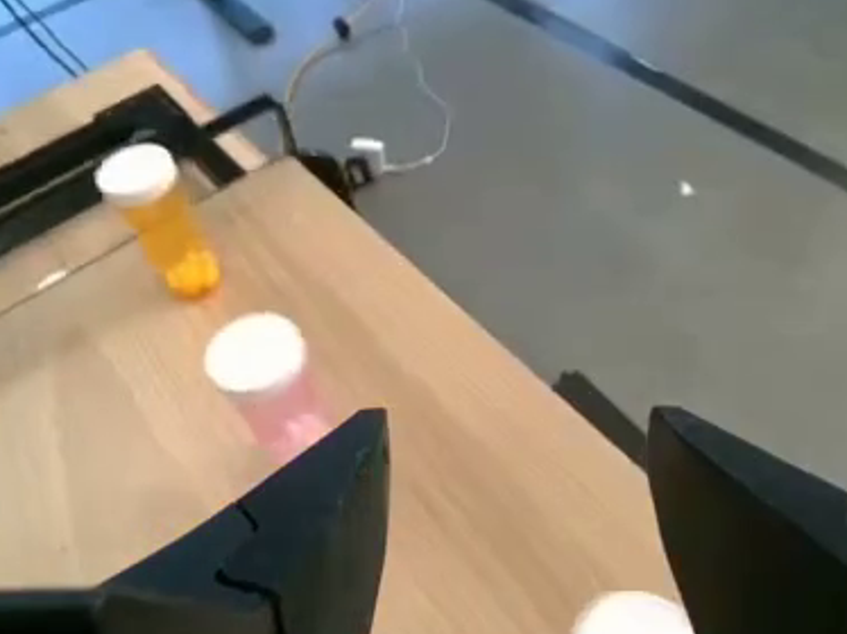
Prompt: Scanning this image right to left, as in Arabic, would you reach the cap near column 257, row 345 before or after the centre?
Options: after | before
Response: after

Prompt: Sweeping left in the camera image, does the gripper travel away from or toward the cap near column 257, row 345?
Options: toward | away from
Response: toward

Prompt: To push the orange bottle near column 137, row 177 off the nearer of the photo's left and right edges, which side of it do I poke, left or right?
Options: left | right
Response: right

